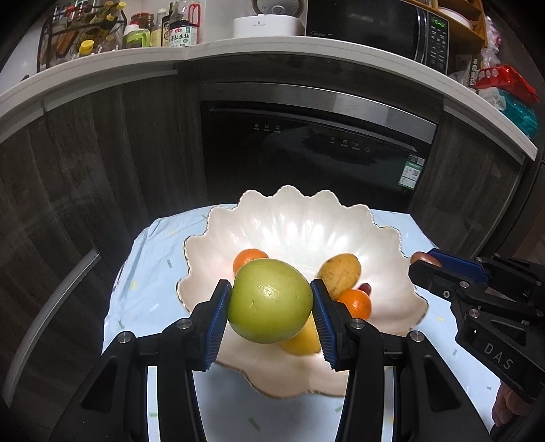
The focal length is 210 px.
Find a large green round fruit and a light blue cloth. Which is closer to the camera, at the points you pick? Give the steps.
Large green round fruit: pixel (271, 296), depth ~ 9.2 cm
Light blue cloth: pixel (144, 304), depth ~ 21.9 cm
Comparison: 9.2 < 21.9
Closer to the camera: large green round fruit
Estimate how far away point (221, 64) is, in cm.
38.5
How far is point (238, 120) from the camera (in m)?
0.475
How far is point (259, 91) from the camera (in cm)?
40.8
